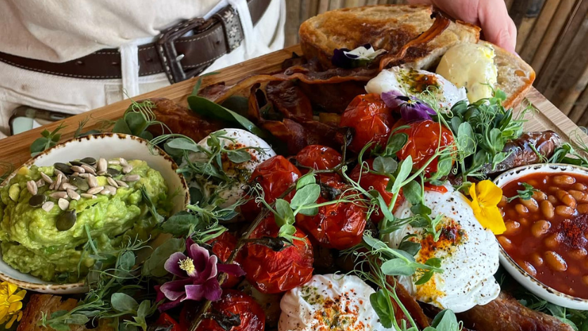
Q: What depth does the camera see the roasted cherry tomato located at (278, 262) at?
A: about 30.0cm
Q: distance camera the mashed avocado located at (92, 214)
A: about 30.8cm
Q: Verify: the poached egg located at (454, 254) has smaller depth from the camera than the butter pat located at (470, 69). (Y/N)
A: Y
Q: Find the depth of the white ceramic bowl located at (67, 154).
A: about 35.6cm
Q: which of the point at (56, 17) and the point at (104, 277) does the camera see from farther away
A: the point at (56, 17)
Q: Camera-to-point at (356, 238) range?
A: about 32.1cm
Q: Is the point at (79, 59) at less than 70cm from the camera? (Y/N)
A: Y
